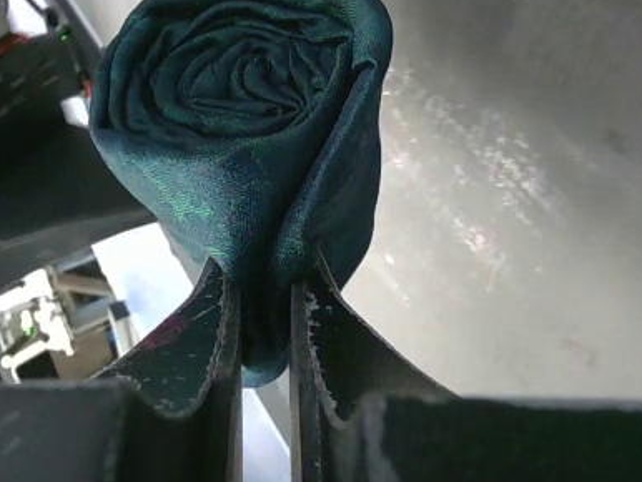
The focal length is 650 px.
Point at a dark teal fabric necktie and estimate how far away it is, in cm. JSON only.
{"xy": [240, 80], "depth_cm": 13.8}
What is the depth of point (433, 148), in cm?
19.5
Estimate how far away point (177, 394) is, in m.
0.071
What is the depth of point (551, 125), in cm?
15.2
